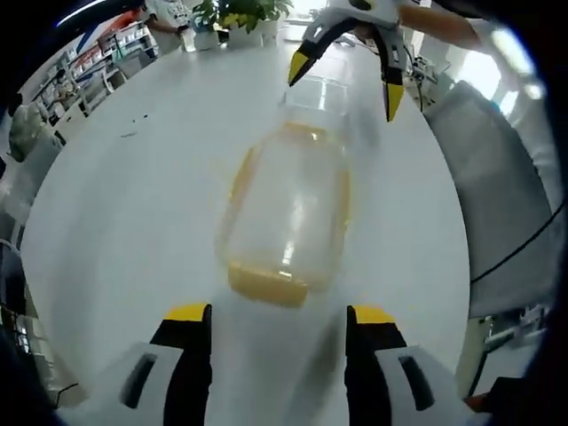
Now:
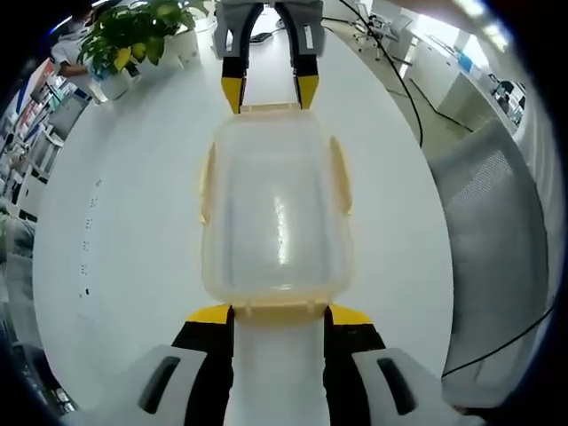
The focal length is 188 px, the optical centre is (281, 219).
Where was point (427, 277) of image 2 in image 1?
[423, 149]
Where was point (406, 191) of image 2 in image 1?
[403, 111]
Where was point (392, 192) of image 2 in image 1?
hidden
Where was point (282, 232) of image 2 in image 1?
[324, 92]
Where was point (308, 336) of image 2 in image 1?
[333, 133]
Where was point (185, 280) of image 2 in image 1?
[253, 99]
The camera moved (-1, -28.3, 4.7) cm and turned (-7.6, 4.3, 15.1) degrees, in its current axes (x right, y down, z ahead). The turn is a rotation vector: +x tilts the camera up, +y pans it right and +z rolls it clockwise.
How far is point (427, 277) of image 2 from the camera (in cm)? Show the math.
Match in image 1: (423, 149)
Lens distortion: too large to triangulate
Depth ≈ 18.2 cm
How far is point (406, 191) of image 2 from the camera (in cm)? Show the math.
Match in image 1: (403, 111)
Lens distortion: too large to triangulate
Depth ≈ 21.7 cm
